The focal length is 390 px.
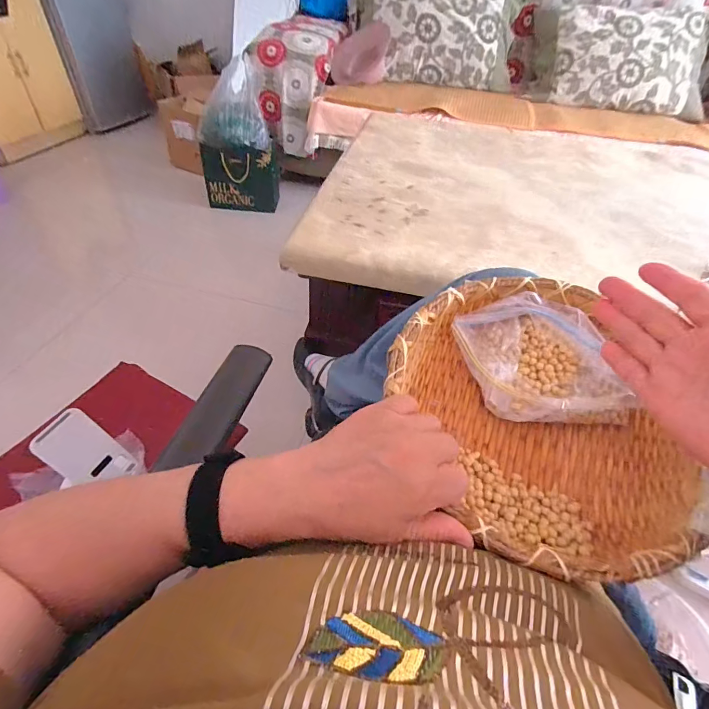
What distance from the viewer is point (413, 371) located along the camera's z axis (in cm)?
35.6

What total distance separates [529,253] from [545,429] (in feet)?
1.399

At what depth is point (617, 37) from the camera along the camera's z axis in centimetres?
169.5

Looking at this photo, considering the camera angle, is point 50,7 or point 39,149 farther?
point 39,149

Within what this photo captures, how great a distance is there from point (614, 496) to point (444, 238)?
1.633 ft

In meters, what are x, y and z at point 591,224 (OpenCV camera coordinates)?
(0.469, -0.258, 0.777)

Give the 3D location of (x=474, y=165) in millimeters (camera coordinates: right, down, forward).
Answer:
(301, -473, 982)

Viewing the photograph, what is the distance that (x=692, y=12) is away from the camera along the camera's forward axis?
168.3 centimetres

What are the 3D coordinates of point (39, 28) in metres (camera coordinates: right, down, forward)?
(-1.182, -1.225, 1.471)

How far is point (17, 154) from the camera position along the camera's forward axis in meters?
1.624

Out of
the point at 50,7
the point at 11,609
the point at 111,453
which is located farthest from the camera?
the point at 50,7

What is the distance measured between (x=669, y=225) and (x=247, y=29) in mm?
2127

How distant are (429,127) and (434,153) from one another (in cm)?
22.2

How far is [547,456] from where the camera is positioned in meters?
0.333

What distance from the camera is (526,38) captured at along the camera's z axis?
1.814m

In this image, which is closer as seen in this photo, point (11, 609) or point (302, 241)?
point (11, 609)

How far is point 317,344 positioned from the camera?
78.0 cm

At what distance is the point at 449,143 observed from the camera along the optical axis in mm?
1066

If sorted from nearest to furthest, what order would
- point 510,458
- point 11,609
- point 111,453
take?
point 11,609
point 510,458
point 111,453

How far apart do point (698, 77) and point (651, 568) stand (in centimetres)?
250.4

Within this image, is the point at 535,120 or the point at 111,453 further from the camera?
the point at 535,120

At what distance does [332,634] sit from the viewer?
162 millimetres

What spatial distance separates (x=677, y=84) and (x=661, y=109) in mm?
100
